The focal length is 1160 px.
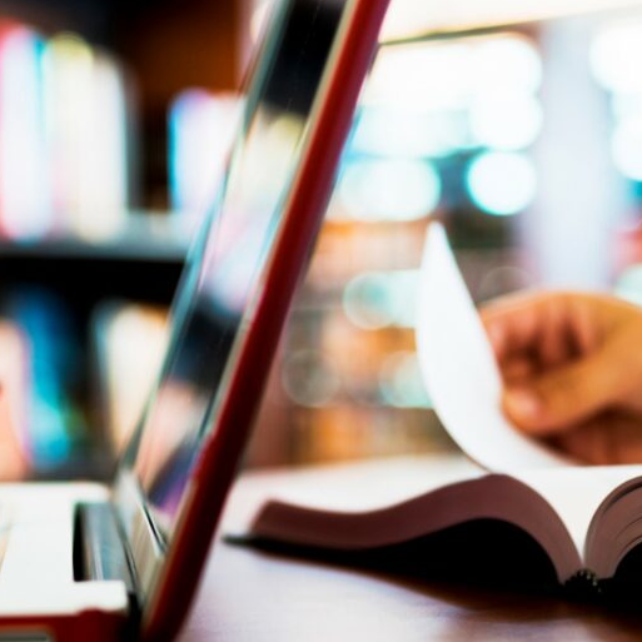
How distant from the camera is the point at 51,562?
467 mm

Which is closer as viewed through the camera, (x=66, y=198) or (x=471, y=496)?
(x=471, y=496)

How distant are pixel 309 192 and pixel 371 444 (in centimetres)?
468

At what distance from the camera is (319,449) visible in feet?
16.5

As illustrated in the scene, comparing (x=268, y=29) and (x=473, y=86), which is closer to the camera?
(x=268, y=29)

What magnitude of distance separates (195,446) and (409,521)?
9.2 inches

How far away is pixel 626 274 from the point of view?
475cm

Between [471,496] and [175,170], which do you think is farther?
[175,170]

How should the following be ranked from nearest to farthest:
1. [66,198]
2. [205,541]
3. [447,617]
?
[205,541] < [447,617] < [66,198]

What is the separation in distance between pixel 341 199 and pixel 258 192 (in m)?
4.63

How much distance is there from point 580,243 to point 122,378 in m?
3.29

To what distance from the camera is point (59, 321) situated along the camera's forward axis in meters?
1.73

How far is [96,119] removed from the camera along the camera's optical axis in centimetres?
169

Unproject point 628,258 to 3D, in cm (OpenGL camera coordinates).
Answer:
(124, 25, -473)

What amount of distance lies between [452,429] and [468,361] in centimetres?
9

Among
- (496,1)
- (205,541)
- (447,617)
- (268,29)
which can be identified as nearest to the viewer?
(205,541)

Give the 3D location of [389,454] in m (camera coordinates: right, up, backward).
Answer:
(0.29, -0.57, -4.94)

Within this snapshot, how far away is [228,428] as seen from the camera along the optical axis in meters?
0.34

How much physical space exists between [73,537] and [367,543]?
0.16 m

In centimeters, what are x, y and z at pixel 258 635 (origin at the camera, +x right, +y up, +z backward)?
(-3, -13, -48)

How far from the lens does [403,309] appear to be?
5.08 m

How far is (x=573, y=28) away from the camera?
15.3 ft

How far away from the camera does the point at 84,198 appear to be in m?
1.68
